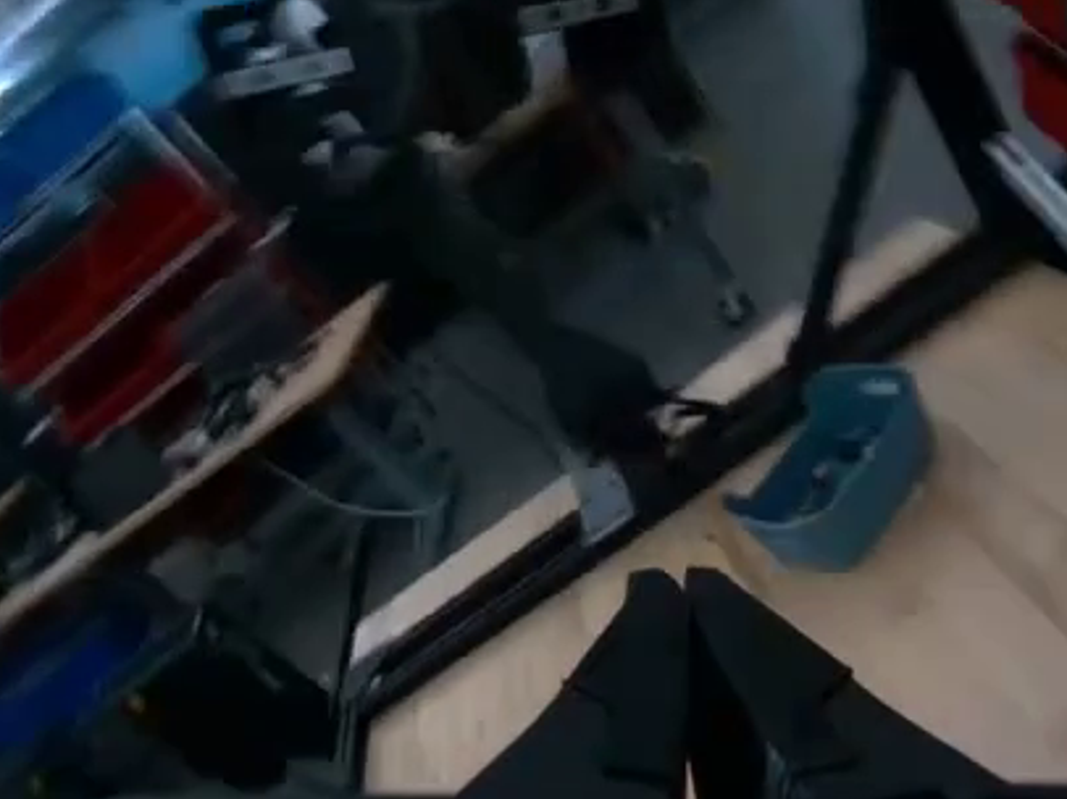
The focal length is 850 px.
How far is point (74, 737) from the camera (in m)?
2.43
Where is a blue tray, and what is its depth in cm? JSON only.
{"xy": [871, 445], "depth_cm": 57.8}
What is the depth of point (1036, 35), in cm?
158.4
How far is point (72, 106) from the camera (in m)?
3.17
